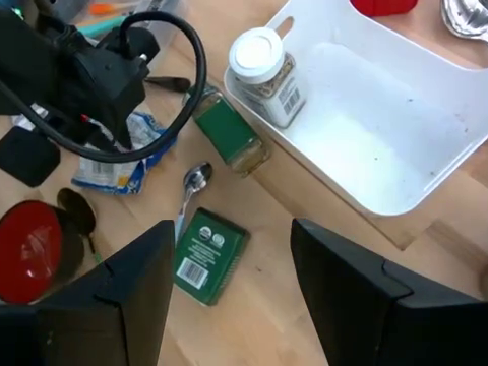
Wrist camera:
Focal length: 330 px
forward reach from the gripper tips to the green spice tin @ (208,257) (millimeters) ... 181
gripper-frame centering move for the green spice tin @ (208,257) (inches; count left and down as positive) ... (0.4, 5.0)
